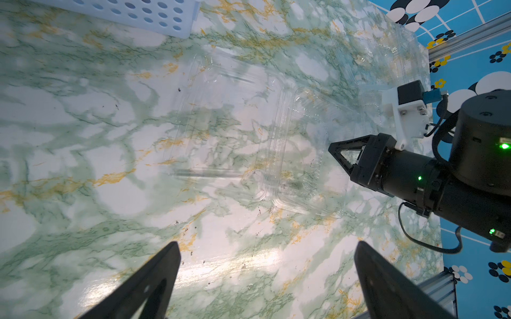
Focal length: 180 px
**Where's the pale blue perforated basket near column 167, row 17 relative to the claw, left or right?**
I'm going with left.

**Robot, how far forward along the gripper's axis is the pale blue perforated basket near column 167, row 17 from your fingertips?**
Something like 182 mm.

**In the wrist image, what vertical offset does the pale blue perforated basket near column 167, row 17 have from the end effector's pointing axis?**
Just 123 mm up.

